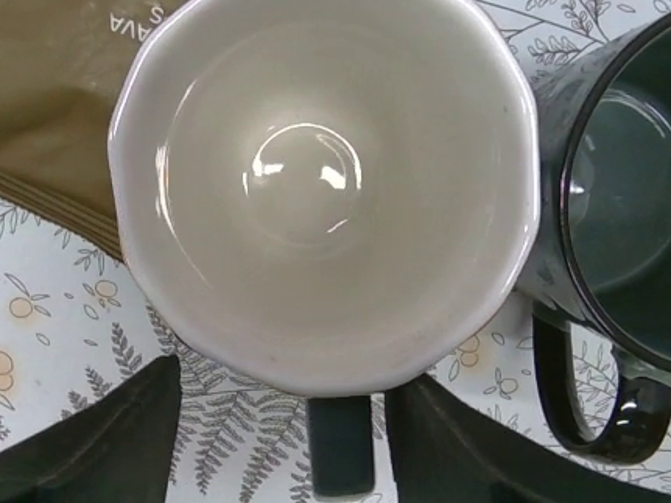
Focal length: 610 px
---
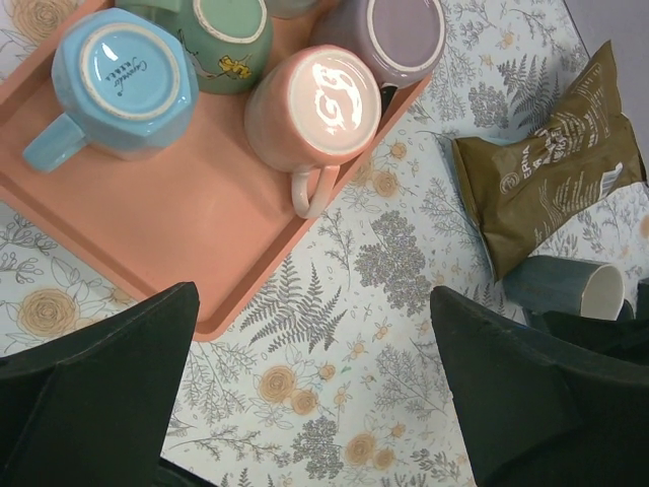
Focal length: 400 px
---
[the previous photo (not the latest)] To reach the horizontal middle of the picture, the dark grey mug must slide left.
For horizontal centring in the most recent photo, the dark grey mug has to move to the left.
